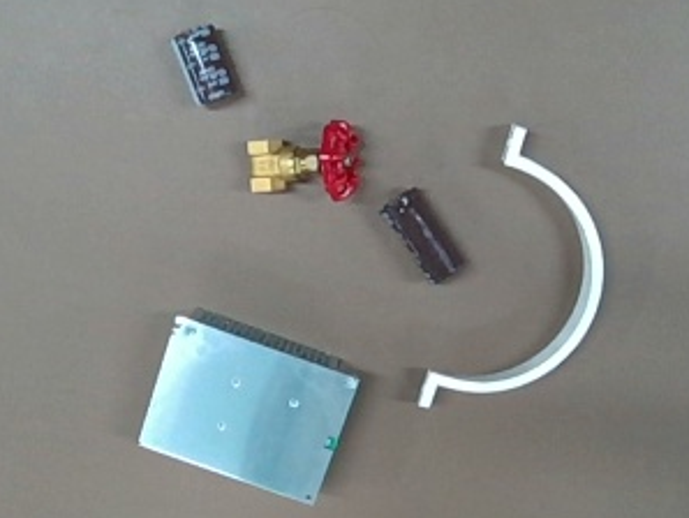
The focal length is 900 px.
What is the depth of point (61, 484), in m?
0.676
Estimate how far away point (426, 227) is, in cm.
59.0
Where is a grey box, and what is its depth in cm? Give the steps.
Pixel: (250, 408)
Edges: (159, 373), (341, 436)
Span in pixels = sqrt((341 - 159)^2 + (436 - 373)^2) = 193 px
Actual span ≈ 13.1 cm
Depth = focal length * actual span / span in pixels = 900 * 13.1 / 193 = 61.1 cm
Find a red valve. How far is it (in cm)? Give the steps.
Pixel: (338, 142)
Edges: (339, 121), (339, 200)
Span in pixels = 200 - 121 = 79 px
Actual span ≈ 5.0 cm
Depth = focal length * actual span / span in pixels = 900 * 5.0 / 79 = 57.0 cm
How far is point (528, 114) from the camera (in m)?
0.594
